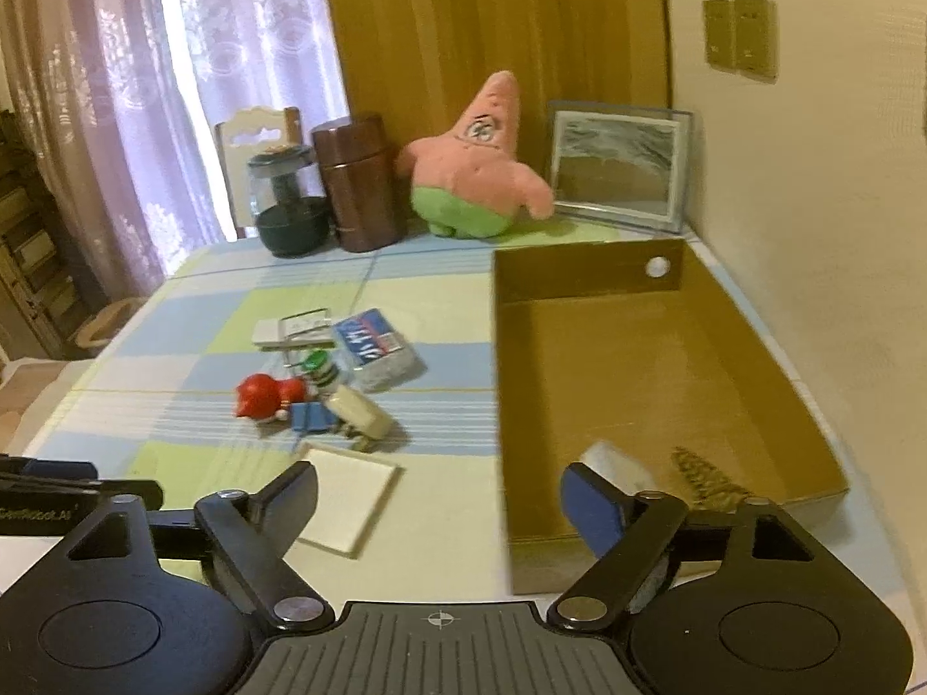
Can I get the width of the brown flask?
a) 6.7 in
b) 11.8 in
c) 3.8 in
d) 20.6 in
c)
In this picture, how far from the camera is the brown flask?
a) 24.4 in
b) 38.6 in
a)
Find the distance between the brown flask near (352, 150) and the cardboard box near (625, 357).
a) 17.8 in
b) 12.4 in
a)
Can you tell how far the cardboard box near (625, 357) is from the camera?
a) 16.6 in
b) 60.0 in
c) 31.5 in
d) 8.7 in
a)
